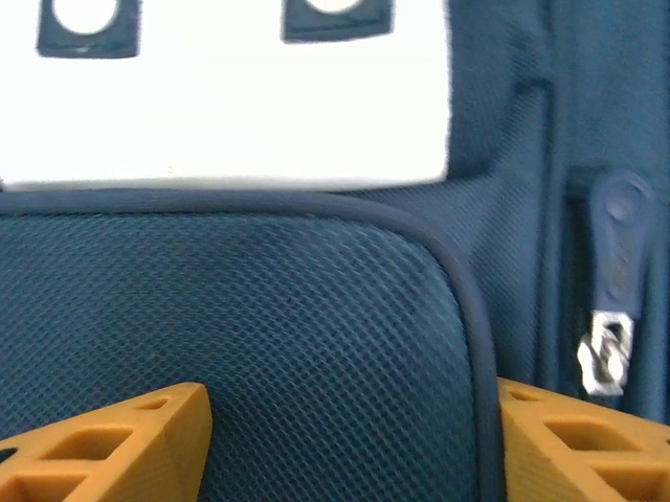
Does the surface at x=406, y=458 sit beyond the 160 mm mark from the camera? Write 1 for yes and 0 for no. 0
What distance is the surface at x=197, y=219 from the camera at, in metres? approx. 0.092 m
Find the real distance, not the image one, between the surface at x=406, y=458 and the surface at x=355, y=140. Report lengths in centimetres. approx. 7.2 cm
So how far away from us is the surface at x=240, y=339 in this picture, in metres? approx. 0.089 m
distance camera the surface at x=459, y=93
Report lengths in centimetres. approx. 10.0 cm
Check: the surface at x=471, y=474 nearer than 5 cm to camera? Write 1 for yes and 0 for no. 0
